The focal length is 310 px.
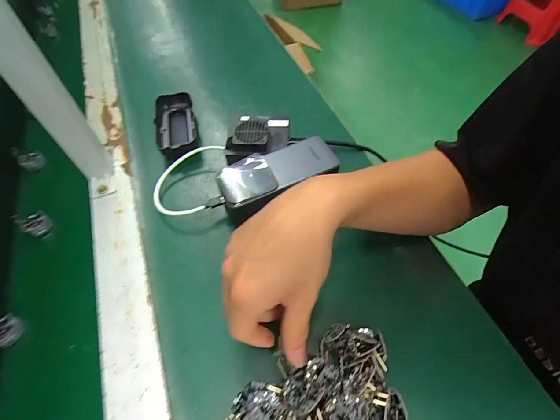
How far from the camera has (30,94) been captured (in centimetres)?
28.8

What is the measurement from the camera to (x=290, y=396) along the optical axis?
23.8 cm

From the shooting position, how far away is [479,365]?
277 mm

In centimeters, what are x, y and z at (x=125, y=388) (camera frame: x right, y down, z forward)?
(-13.2, 15.3, 26.3)

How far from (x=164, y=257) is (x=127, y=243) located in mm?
47

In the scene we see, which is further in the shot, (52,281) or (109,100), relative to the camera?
(109,100)

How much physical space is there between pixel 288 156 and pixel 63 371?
1.105 ft

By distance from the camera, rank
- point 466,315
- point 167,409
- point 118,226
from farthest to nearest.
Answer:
point 118,226 → point 466,315 → point 167,409

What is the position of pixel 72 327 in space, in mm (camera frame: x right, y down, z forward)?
(-240, 136, 356)

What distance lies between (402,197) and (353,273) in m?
0.099

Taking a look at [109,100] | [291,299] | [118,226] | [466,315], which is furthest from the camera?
[109,100]

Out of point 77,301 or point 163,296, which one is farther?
point 77,301

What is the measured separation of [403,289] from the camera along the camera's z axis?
12.60 inches

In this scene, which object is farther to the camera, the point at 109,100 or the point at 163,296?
the point at 109,100

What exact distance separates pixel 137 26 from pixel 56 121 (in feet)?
3.445

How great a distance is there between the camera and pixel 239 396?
0.258 metres

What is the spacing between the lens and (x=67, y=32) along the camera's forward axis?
0.597 metres

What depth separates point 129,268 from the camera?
0.321m

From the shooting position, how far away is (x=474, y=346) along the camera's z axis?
285 mm

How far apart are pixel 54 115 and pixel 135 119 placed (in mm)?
126

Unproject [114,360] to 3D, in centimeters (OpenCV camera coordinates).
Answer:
(-14.8, 13.5, 27.6)

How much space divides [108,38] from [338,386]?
2.179 ft

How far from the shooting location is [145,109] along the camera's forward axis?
43.4cm
